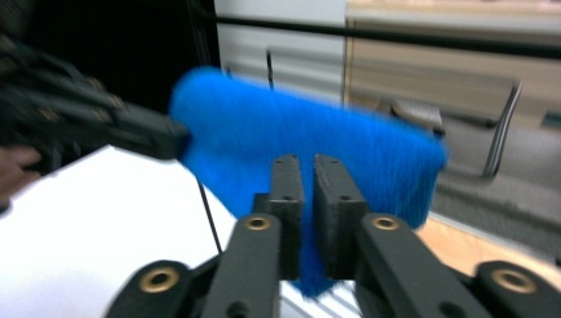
Along the camera's viewing axis, the spot at [70, 31] is 120 cm out.
From the viewpoint of this photo, the spot at [454, 104] is 124 cm away.
Taking depth into account, the spot at [549, 106] and the spot at [324, 88] are 91 cm apart.
Between the spot at [459, 49] and the spot at [324, 88], the one lying at greater depth is the spot at [324, 88].
The z-distance from the camera to the spot at [330, 85] is 151 cm.
Between the spot at [53, 125] and the spot at [549, 106], the more distant from the lens is the spot at [549, 106].
From the spot at [53, 125] to the spot at [454, 104] it is 141 cm.
